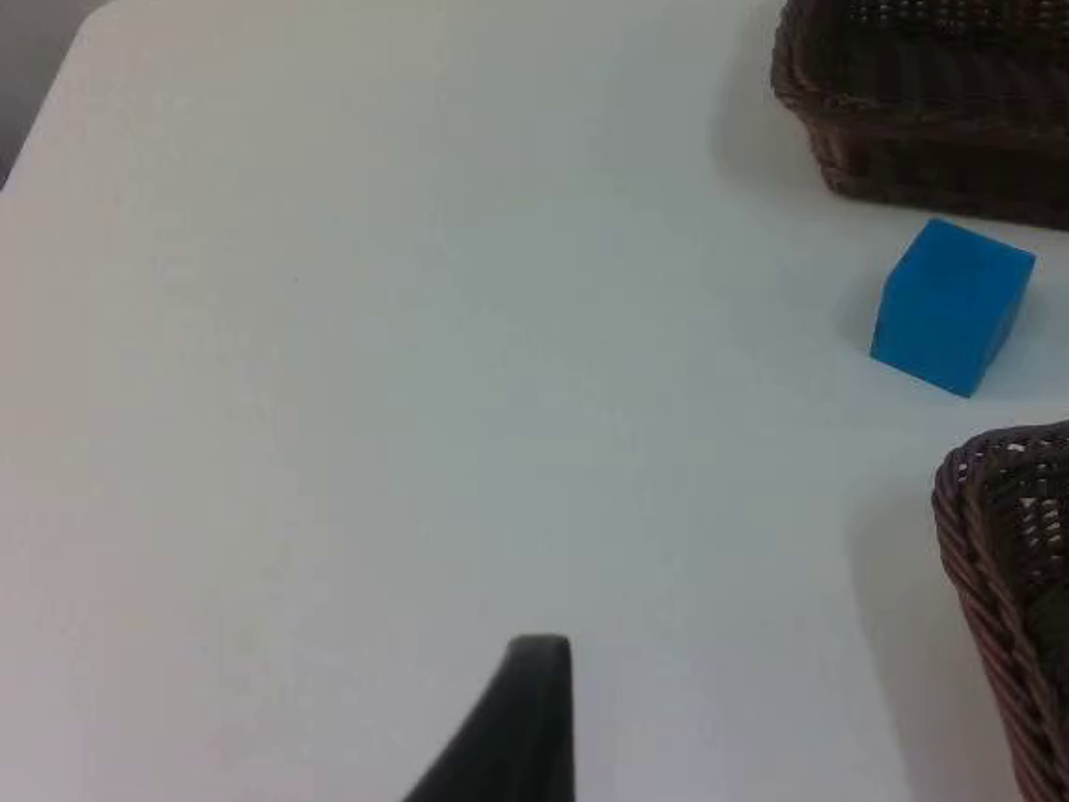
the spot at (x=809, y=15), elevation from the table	0.066 m
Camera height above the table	0.394 m
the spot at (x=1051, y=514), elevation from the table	0.031 m
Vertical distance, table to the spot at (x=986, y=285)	0.048 m
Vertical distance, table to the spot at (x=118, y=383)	0.000 m
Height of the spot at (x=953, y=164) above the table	0.041 m
